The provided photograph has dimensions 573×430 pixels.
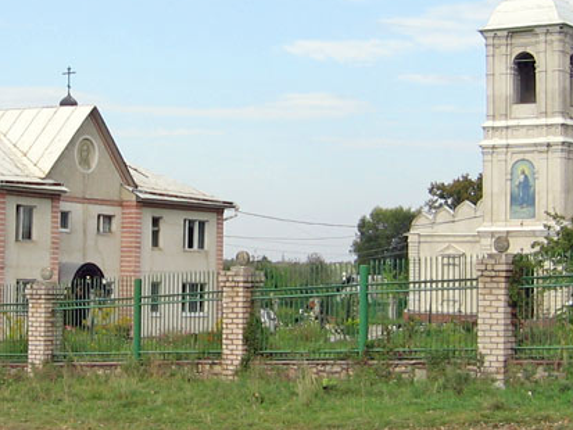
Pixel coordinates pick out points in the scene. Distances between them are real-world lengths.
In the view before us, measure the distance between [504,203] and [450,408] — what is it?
140 ft

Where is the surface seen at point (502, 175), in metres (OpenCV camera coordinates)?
(9.26, -1.70, 59.19)

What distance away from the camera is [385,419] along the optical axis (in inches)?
660

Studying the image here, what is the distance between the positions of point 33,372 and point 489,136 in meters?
37.4

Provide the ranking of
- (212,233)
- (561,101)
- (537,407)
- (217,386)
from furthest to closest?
(561,101)
(212,233)
(217,386)
(537,407)

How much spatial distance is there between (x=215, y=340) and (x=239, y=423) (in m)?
5.99

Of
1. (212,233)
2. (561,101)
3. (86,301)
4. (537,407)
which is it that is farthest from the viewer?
(561,101)

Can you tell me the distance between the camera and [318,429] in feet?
54.4

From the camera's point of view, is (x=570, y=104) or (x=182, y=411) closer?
(x=182, y=411)

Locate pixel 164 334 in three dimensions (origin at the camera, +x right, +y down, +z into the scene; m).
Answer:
(-2.15, 2.11, 24.38)

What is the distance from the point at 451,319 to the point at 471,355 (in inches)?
30.5

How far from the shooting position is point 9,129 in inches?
1663

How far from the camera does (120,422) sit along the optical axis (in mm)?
18451

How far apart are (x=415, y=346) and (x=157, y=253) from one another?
79.8ft

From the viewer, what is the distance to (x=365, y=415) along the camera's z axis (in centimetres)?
1724

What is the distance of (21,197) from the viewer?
126 ft

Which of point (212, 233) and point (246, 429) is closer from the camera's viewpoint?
point (246, 429)

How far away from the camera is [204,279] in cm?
2450

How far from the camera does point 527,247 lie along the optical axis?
190 ft

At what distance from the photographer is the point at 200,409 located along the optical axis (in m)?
19.0

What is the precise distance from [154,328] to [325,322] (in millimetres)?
4483

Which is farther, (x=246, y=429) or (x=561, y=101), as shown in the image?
(x=561, y=101)

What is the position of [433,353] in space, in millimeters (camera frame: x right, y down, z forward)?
(2131, 1997, 20163)
